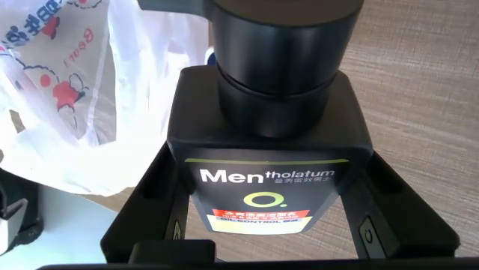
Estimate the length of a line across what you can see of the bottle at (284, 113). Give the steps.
Real size ≈ 6.6 cm
Opposite edges: (170, 121), (360, 109)
Apparent size = sqrt((360 - 170)^2 + (121 - 109)^2) = 190 px
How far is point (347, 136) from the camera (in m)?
0.080
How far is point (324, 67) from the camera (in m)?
0.063
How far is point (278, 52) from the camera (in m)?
0.056
